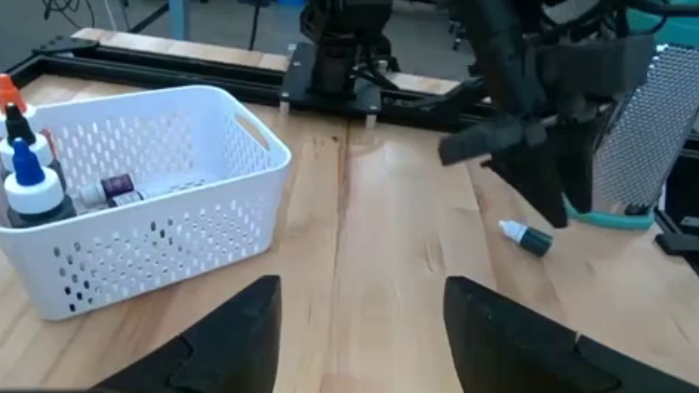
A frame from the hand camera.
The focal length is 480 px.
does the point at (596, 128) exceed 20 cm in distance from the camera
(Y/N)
Y
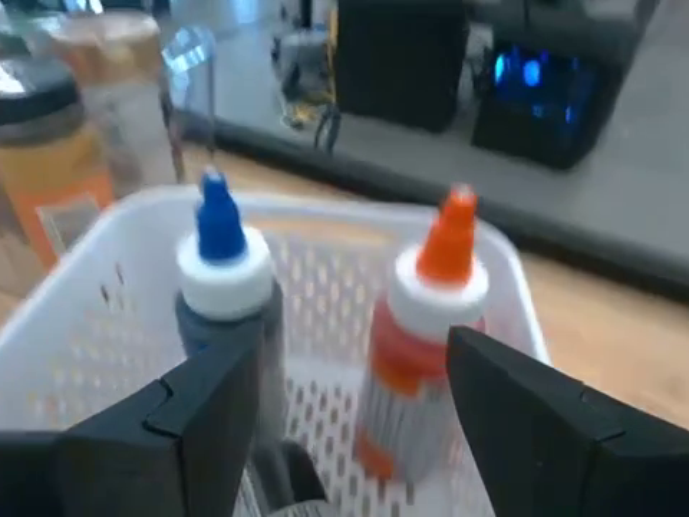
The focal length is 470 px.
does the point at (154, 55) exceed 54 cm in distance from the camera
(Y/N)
N
